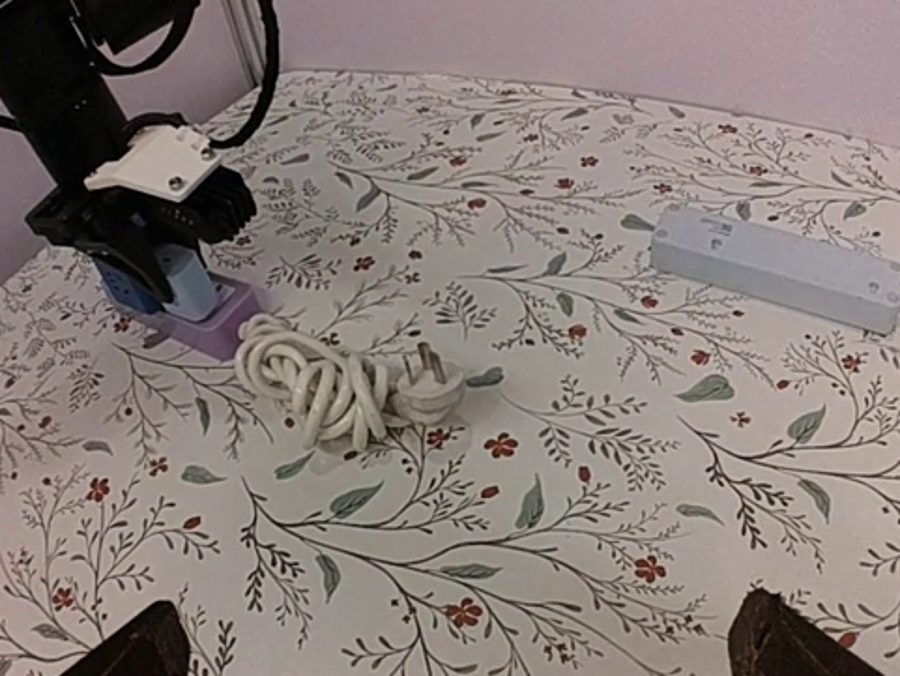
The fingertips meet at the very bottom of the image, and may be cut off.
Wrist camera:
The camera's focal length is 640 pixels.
Input: Does the end effector need a leftward or rightward shift to align with the plug at (x=425, y=396)?
A: left
B: right
Output: A
Input: Does the power strip at (x=779, y=268) appear on the right-hand side relative to the gripper?
A: No
B: Yes
Output: B
Input: Is the power strip at (x=779, y=268) beyond where the jaws end up after a 40 cm advance along their pointing direction?
A: No
B: Yes
Output: A
Input: How far forward along the gripper's pointing direction does the plug at (x=425, y=396) sit relative to the gripper's fingertips?
A: 21.7 cm
B: 13.6 cm
Output: A
